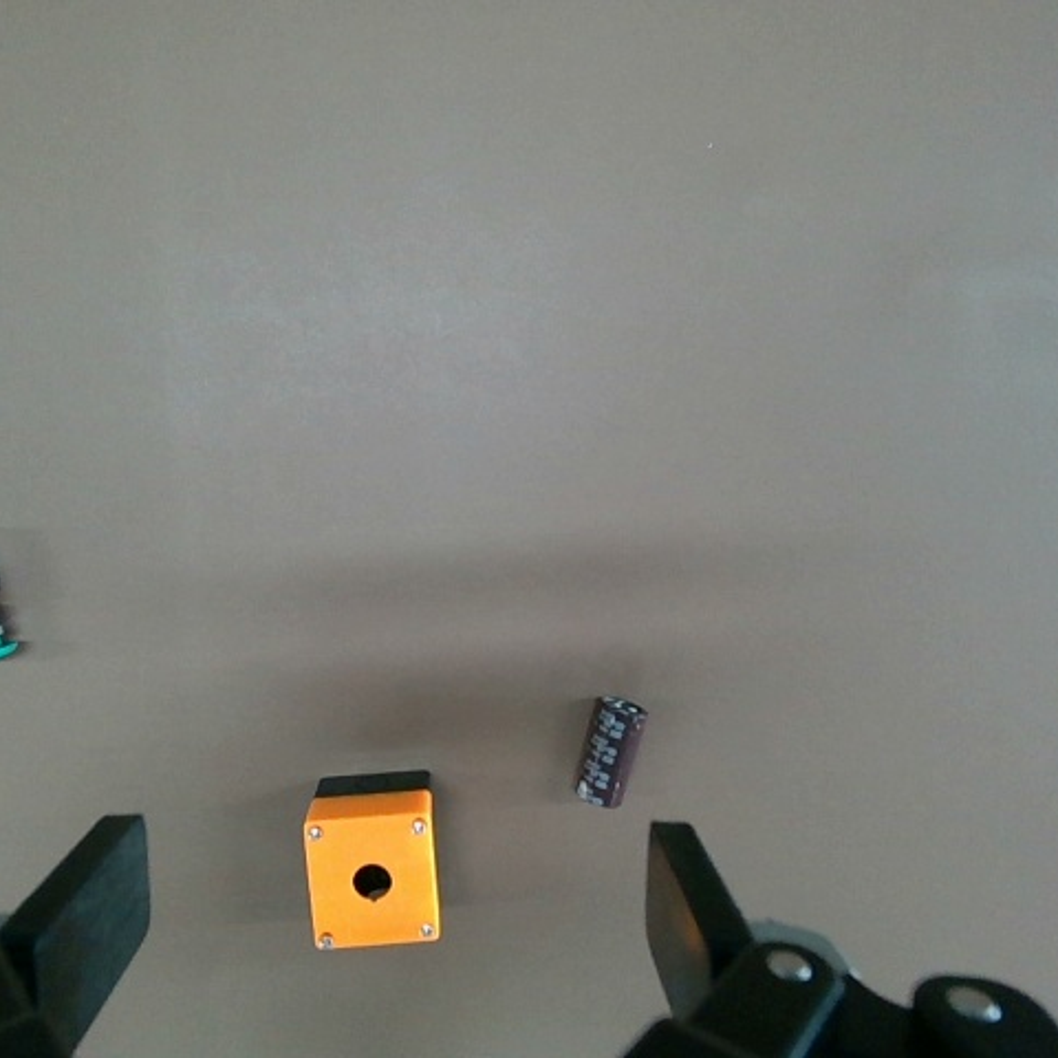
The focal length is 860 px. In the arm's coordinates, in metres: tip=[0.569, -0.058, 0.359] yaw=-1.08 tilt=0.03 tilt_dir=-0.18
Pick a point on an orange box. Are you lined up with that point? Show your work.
Orange box: at (371, 836)
Where the gripper would land: (426, 577)
Gap right in the image ≈ -0.032 m
Gap up in the image ≈ -0.141 m
Image right, in the arm's axes = (cos(yaw), sin(yaw)) = (cos(-1.08), sin(-1.08)) = (0.471, -0.882)
Image up, in the arm's axes = (-sin(yaw), cos(yaw)) = (0.882, 0.471)
Move = gap right × image right + gap up × image up = -0.032 × (0.471, -0.882) + (-0.141) × (0.882, 0.471) = (-0.139, -0.038) m
Target = tip + move = (0.569, -0.058) + (-0.139, -0.038) = (0.430, -0.096) m
Distance to move = √((-0.139)² + (-0.038)²) = 0.144 m
Lined up (within 0.02 m)? 0.144 ≥ 0.02, so no
